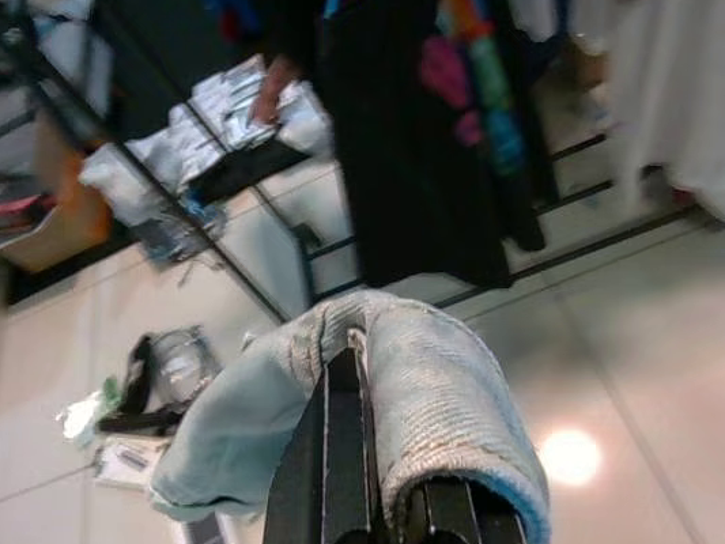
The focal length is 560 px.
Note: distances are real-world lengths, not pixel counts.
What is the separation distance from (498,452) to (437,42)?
0.534 meters

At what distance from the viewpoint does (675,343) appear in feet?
3.060

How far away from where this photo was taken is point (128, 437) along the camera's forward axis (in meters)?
1.136

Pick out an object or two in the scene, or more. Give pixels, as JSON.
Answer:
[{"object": "black garment", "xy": [416, 144]}]

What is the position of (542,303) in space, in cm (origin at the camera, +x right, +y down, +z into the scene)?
(33.0, 6.0, 103.1)

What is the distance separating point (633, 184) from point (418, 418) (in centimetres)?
91.8

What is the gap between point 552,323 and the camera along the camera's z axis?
1.007 meters

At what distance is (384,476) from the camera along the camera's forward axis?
0.069 metres

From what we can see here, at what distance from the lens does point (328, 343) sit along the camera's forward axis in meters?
0.116

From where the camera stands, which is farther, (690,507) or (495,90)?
(690,507)

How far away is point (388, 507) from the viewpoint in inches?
2.64

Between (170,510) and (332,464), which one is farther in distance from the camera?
(170,510)

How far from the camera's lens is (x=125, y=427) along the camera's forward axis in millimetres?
1137

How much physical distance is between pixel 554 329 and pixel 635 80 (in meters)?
0.440

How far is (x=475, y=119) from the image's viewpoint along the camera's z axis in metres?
0.615

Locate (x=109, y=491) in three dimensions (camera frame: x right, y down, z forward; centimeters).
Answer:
(-52.4, 45.6, 110.8)

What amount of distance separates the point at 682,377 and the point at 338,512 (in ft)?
3.291

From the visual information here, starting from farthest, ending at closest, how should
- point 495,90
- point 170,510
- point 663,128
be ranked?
1. point 663,128
2. point 495,90
3. point 170,510
